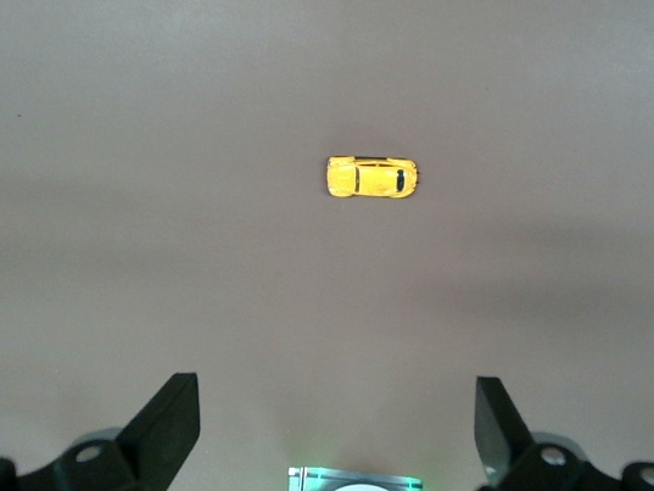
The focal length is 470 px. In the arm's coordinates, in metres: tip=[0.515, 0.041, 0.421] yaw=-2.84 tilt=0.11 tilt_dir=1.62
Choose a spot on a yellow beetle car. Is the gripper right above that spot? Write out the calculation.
Yellow beetle car: pixel (351, 176)
Spot straight below the gripper: (368, 190)
Error right in the image ≈ -0.019 m
Error up in the image ≈ 0.017 m
Image right, in the arm's axes = (cos(yaw), sin(yaw)) = (cos(-2.84), sin(-2.84)) = (-0.955, -0.297)
Image up, in the arm's axes = (-sin(yaw), cos(yaw)) = (0.297, -0.955)
Move = error right · image right + error up · image up = -0.019 · (-0.955, -0.297) + 0.017 · (0.297, -0.955) = (0.023, -0.011) m
Goal = tip + move = (0.515, 0.041) + (0.023, -0.011) = (0.538, 0.030) m
Distance to move = √(0.023² + (-0.011)²) = 0.025 m
Lined up (within 0.02 m)? 0.025 ≥ 0.02, so no
